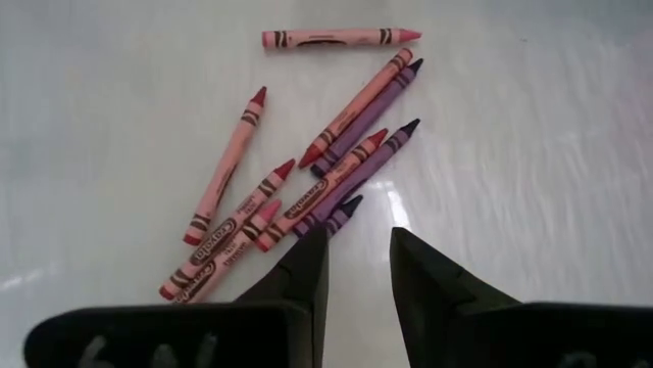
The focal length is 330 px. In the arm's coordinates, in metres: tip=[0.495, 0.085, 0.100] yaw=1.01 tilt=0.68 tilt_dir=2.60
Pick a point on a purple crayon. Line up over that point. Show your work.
Purple crayon: pixel (329, 217)
Where the gripper would land: (349, 260)
Offset right in the picture ≈ -0.010 m
Offset up in the picture ≈ 0.022 m
Picture right, in the arm's axes = (cos(yaw), sin(yaw)) = (cos(1.01), sin(1.01)) = (0.532, 0.847)
Picture up, in the arm's axes = (-sin(yaw), cos(yaw)) = (-0.847, 0.532)
Move = offset right · picture right + offset up · picture up = -0.010 · (0.532, 0.847) + 0.022 · (-0.847, 0.532) = (-0.024, 0.003) m
Goal = tip + move = (0.495, 0.085) + (-0.024, 0.003) = (0.471, 0.088) m
Length of the move = √((-0.024)² + 0.003²) = 0.024 m
Already lined up (within 0.02 m)? 0.024 ≥ 0.02, so no
